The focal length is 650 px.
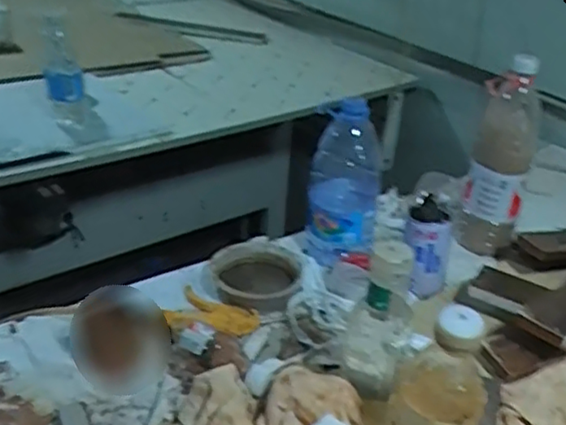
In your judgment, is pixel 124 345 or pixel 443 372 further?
pixel 124 345

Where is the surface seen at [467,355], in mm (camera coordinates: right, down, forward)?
(154, 119, 536)

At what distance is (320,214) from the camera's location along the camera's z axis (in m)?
0.937

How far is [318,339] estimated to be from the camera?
84.1cm

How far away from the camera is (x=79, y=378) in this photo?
78.6 cm

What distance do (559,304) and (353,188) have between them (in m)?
0.329

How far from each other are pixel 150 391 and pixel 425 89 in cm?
118.3

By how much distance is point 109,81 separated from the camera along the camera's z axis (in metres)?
1.455

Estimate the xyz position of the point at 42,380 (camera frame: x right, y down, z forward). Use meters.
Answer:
(-0.276, 0.193, 0.764)

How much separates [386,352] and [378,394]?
0.059 meters

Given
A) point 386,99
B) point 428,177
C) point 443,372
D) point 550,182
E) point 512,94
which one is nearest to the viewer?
point 443,372

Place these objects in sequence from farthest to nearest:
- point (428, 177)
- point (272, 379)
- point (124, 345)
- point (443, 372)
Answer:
point (428, 177)
point (124, 345)
point (272, 379)
point (443, 372)

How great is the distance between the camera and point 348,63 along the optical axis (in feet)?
5.260

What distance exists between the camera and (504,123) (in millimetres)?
940

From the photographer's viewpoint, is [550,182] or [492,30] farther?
[492,30]

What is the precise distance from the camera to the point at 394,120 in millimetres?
1709

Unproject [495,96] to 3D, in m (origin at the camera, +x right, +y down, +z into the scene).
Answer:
(0.310, -0.169, 0.935)

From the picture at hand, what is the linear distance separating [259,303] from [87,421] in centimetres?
27.9

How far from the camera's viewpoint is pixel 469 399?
0.552 metres

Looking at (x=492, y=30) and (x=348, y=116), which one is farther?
(x=492, y=30)

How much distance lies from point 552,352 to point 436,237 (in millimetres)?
210

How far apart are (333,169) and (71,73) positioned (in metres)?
0.634

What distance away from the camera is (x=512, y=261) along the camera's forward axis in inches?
39.20
